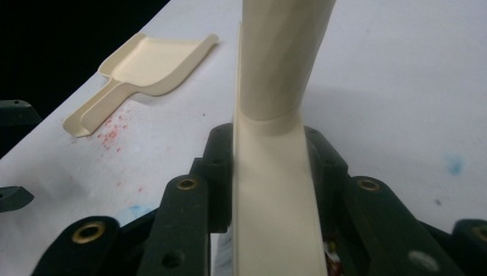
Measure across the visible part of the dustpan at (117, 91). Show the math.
True size ≈ 18.0 cm
Endpoints: (70, 132), (179, 40)
Size in pixels = √((179 - 70)² + (132 - 40)²) = 143 px
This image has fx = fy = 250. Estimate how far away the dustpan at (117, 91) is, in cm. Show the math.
Distance = focal length · true size / size in pixels = 250 · 18.0 / 143 = 31.5 cm
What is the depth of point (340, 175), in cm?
7.9
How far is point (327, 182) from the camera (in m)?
0.08
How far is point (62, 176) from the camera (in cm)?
25.9
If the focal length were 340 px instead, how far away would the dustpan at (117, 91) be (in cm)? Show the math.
Distance = focal length · true size / size in pixels = 340 · 18.0 / 143 = 42.8 cm
